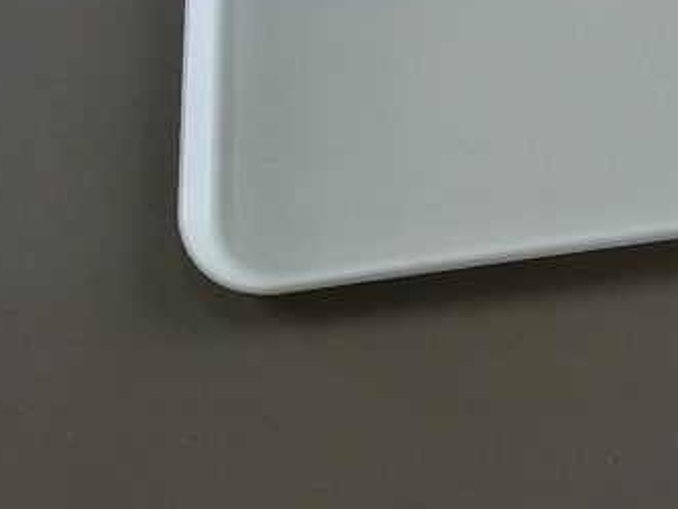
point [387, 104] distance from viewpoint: 328 mm.
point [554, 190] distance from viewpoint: 298 mm.
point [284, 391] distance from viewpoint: 309 mm.
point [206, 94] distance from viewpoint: 349 mm.
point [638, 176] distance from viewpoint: 290 mm.
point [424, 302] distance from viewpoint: 302 mm.
